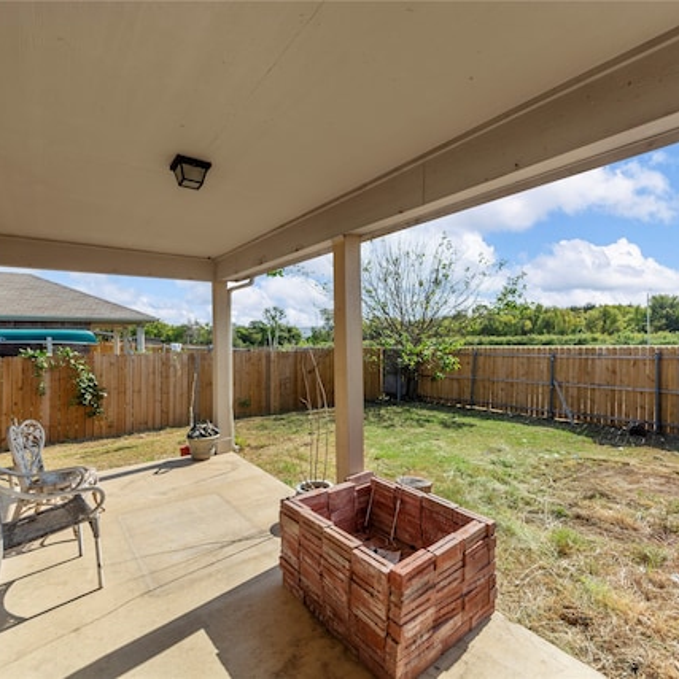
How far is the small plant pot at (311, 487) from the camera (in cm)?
335.0
